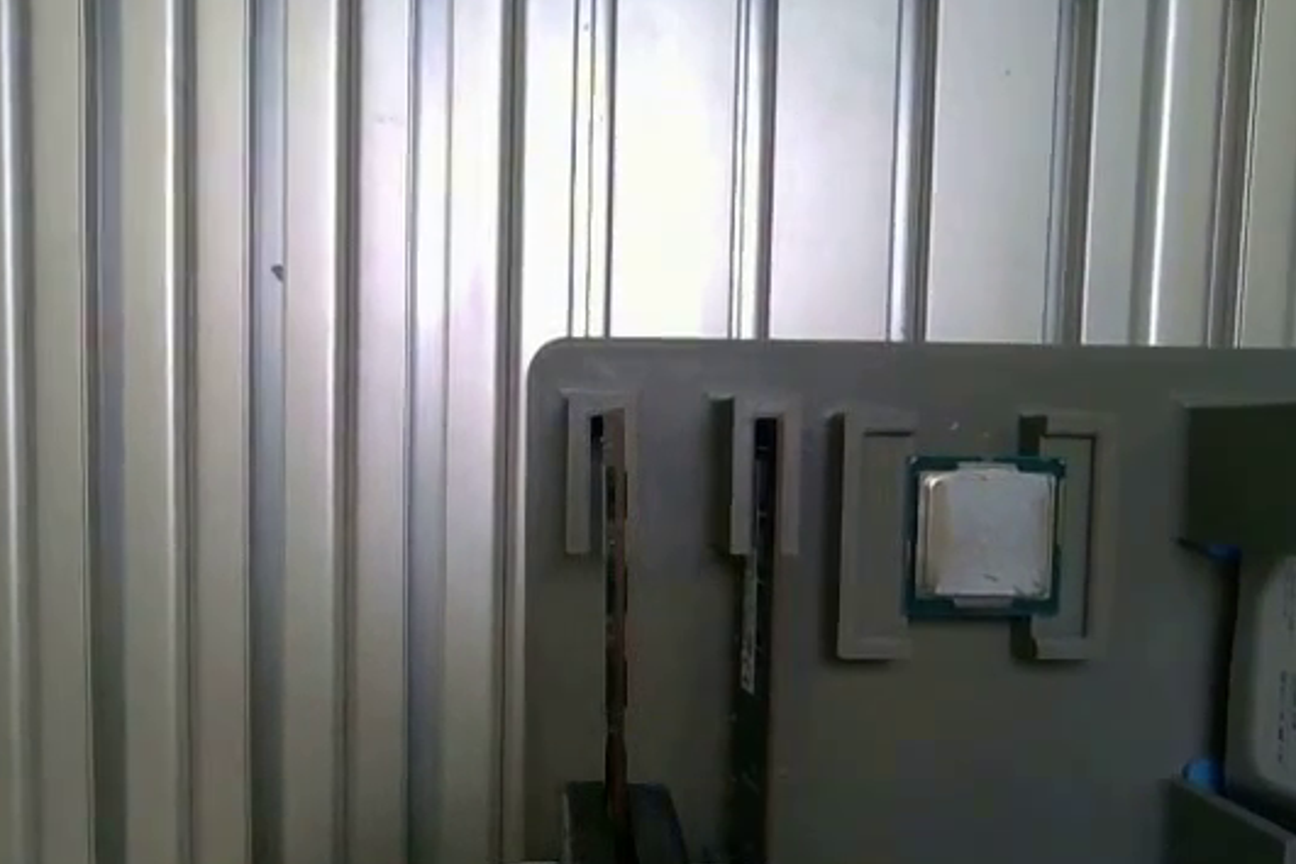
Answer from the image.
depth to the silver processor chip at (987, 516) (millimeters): 221
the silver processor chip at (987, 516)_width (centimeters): 3.2
